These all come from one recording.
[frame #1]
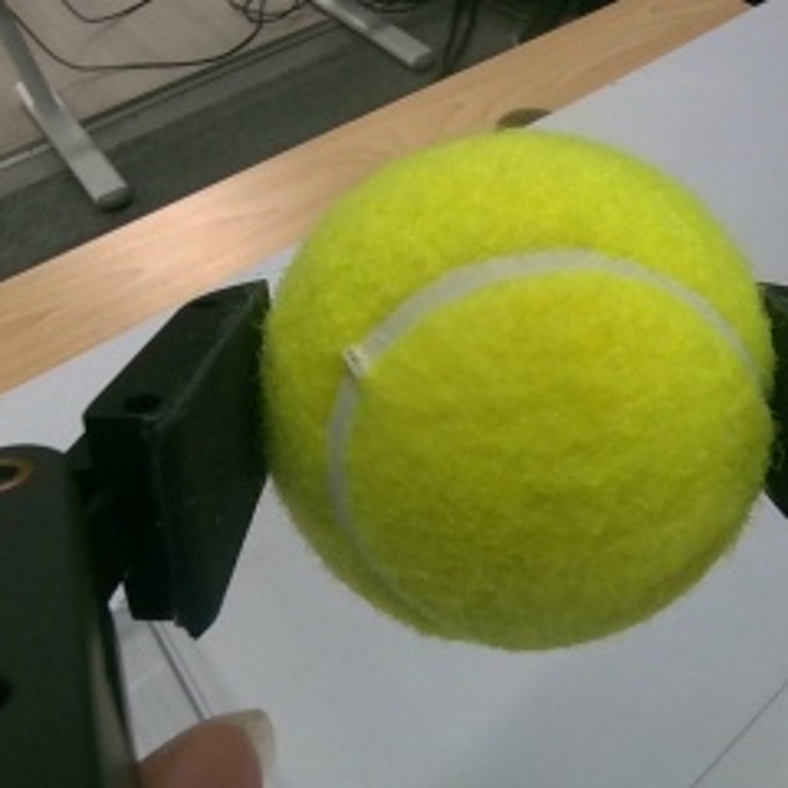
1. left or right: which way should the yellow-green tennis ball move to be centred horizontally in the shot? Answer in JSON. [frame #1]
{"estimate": "left"}
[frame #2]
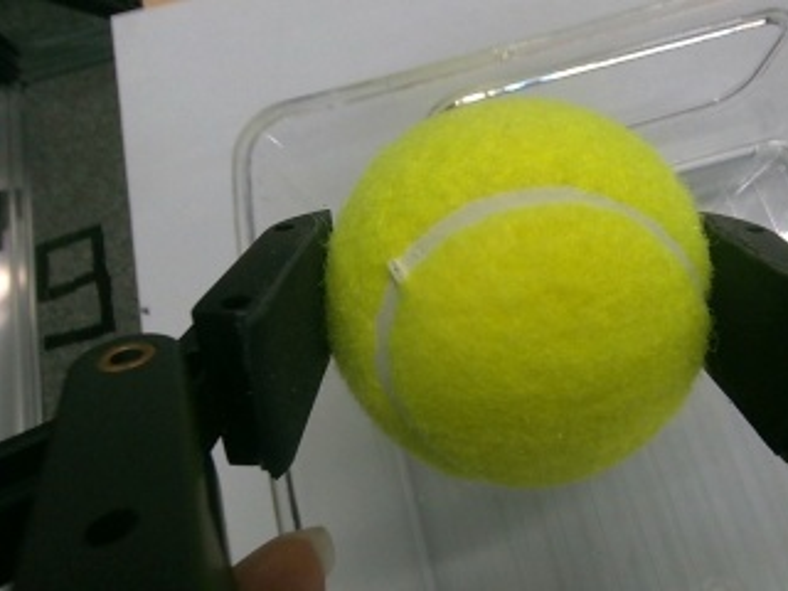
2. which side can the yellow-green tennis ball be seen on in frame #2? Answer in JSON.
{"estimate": "right"}
